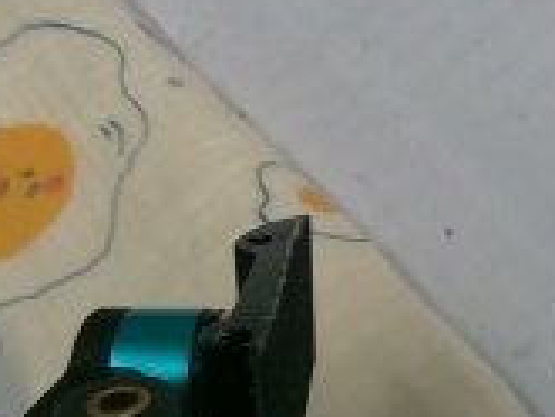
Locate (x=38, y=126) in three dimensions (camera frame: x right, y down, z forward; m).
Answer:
(-0.060, -0.021, 0.198)

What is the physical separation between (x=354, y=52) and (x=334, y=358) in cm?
9.7

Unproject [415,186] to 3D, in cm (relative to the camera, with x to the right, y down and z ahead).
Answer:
(3.2, -0.5, 16.6)

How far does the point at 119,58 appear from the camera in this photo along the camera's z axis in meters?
0.204

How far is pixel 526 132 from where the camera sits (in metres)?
0.165

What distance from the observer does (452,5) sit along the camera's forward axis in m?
0.195

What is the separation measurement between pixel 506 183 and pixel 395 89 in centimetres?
4.1

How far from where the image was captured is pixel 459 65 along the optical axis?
183mm

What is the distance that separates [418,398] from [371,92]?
0.294 feet

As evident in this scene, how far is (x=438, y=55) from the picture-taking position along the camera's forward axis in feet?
0.613

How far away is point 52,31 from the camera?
218 mm

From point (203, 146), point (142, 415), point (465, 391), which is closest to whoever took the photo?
point (142, 415)

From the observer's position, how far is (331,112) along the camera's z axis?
18.7 centimetres

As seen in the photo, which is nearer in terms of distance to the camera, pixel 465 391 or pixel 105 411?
pixel 105 411

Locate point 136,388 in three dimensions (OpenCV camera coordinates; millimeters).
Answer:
(-13, 16, 68)

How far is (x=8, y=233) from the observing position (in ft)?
0.599

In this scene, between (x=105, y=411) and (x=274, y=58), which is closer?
(x=105, y=411)

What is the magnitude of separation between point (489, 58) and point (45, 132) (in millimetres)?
114

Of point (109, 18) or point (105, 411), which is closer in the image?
point (105, 411)

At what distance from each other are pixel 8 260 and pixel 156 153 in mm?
42

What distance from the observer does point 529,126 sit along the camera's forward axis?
0.544 ft

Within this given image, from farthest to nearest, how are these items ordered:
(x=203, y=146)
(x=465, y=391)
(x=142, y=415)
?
(x=203, y=146) → (x=465, y=391) → (x=142, y=415)

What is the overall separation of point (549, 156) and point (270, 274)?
0.102 meters
